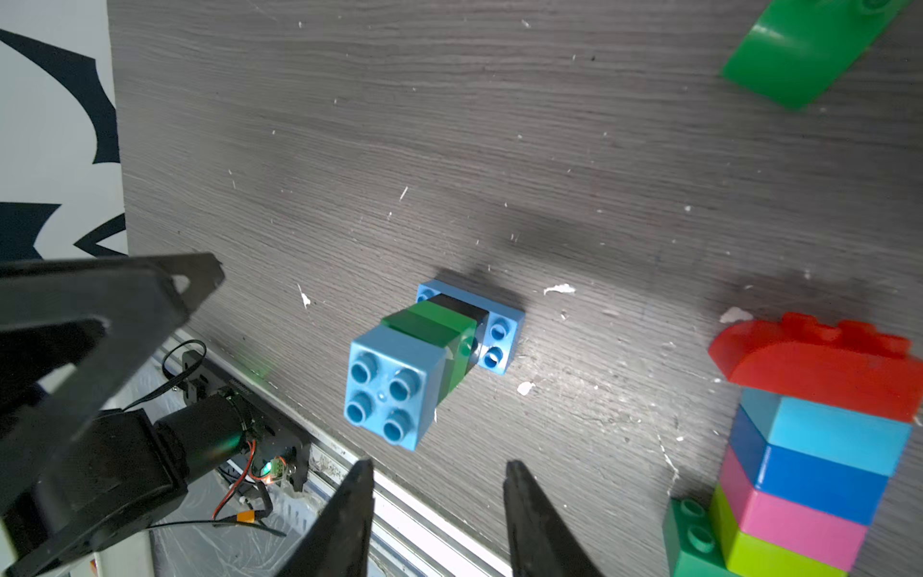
<question>Mirror this picture across its vertical midline: is the blue base brick at pixel x=818, y=483 now right or left of centre?
(a) left
(b) right</question>
<answer>a</answer>
<question>If a wipe transition reveals the image starting from the left edge, is the gripper revealed before or after the blue base brick at pixel x=818, y=483?
(a) before
(b) after</question>
<answer>a</answer>
